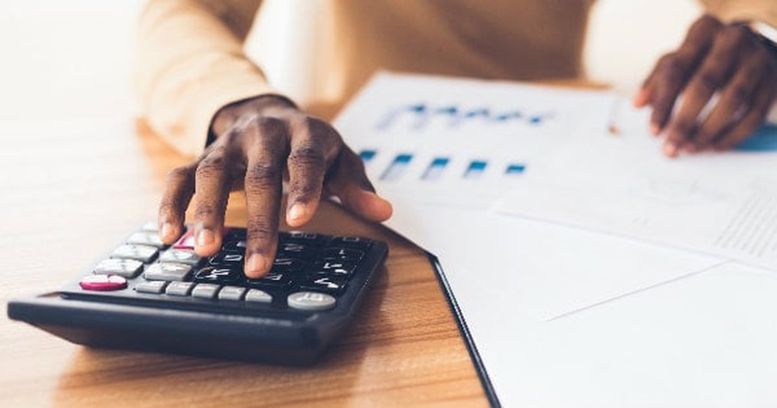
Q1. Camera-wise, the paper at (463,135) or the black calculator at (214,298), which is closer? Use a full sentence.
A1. Between the paper at (463,135) and the black calculator at (214,298), the lens is nearest to the black calculator.

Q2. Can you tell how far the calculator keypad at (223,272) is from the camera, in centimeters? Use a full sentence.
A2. In this image, the depth of the calculator keypad at (223,272) is roughly 64.0 cm.

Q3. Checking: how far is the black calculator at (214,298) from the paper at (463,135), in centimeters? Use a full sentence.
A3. The distance from the black calculator at (214,298) to the paper at (463,135) is 31.8 cm.

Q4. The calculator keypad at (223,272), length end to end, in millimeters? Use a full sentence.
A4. The object referred to as the calculator keypad at (223,272) is roughly 141 mm long.

